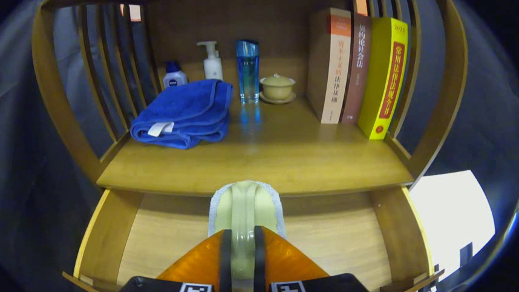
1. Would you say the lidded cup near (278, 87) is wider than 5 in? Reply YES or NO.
NO
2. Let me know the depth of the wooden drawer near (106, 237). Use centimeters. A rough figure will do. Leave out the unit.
25
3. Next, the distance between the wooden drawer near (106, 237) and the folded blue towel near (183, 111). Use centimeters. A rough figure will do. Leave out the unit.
29
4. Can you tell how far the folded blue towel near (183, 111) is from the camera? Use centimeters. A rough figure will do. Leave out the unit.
33
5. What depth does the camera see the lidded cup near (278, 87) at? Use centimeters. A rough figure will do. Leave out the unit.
42
